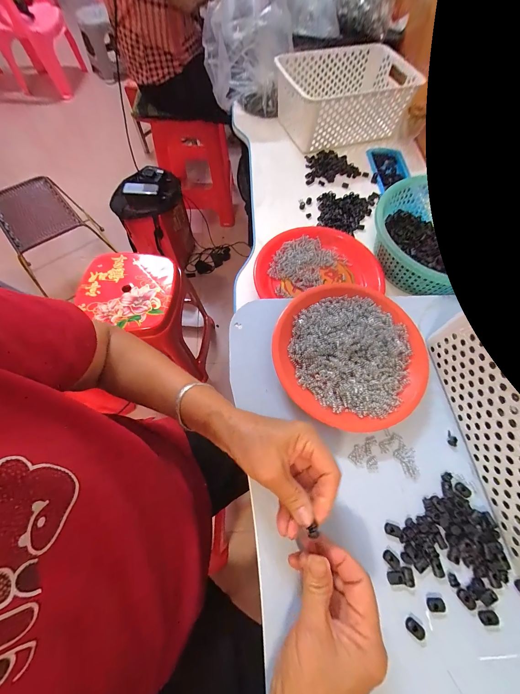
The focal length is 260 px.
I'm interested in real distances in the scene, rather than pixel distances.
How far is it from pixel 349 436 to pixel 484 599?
0.632 feet

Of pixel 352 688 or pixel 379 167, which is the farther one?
pixel 379 167

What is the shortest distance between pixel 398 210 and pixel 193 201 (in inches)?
41.27

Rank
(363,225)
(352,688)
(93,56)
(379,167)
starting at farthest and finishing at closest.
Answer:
(93,56) → (379,167) → (363,225) → (352,688)

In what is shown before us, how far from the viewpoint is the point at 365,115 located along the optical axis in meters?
0.58

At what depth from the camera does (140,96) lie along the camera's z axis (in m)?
0.87

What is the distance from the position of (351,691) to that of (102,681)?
0.656 ft

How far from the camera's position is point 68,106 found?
4.759ft

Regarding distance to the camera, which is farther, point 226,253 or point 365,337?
point 226,253

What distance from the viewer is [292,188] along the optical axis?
56.1cm

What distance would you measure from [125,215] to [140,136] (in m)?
0.81

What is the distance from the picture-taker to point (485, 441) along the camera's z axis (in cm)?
27.8

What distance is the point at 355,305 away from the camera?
13.96 inches

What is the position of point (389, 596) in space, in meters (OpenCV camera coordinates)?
(0.132, 0.255, 0.262)

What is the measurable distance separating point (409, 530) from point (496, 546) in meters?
0.09

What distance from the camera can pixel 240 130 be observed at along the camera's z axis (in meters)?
0.64

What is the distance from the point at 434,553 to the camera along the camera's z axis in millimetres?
271

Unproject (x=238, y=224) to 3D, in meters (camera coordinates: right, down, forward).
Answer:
(-0.114, -0.658, 1.378)

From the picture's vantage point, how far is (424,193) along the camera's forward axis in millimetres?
481

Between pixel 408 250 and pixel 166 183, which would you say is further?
pixel 166 183

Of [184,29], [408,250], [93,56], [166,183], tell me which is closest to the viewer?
[408,250]

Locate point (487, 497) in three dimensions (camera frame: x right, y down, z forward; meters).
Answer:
(0.260, 0.172, 0.293)

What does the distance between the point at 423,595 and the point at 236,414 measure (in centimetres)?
26.5
